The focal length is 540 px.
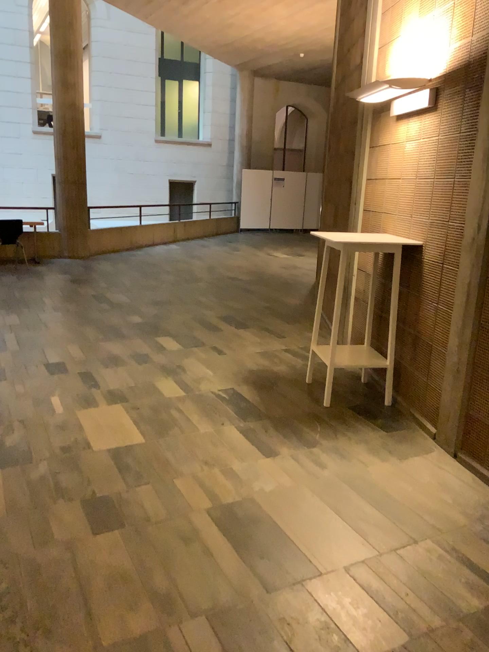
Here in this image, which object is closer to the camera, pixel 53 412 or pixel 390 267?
pixel 53 412

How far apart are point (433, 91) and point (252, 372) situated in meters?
2.40

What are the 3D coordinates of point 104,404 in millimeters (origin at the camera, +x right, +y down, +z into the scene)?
(-959, 550, 3686)

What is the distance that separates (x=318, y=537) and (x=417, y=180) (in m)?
2.39

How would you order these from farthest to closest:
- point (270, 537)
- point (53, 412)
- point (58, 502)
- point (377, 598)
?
point (53, 412) → point (58, 502) → point (270, 537) → point (377, 598)

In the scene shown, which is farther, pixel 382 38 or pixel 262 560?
pixel 382 38

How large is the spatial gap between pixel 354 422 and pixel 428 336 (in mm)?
738

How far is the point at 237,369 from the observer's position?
14.7 ft

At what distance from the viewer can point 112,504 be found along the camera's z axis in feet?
8.40

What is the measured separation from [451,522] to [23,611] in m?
1.86

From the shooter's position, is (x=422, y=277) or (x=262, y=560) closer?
(x=262, y=560)

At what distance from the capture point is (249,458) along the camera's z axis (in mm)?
3064

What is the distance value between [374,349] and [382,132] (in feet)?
5.52

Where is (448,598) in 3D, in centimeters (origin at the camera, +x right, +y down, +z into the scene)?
(78, 105, 208)

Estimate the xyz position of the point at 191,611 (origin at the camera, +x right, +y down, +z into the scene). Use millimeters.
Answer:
(-196, 1033, 1952)

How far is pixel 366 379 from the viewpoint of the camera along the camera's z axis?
430 cm

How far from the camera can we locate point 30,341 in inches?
192

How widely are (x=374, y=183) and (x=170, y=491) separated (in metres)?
2.99

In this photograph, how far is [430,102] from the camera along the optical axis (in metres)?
3.39

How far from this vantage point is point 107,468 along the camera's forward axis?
2.87 m

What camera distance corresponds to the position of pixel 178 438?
3271 millimetres

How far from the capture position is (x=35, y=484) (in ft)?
8.87

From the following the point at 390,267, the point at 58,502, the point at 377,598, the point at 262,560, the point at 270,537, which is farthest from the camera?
the point at 390,267
